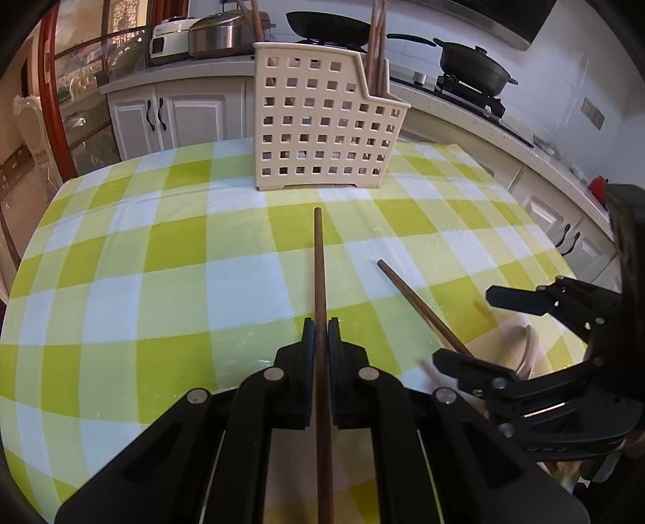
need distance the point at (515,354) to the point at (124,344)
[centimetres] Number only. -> 31.1
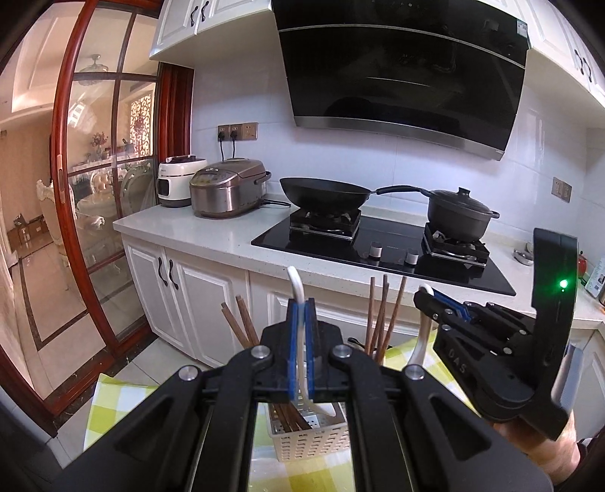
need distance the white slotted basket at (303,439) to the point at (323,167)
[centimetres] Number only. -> 101.9
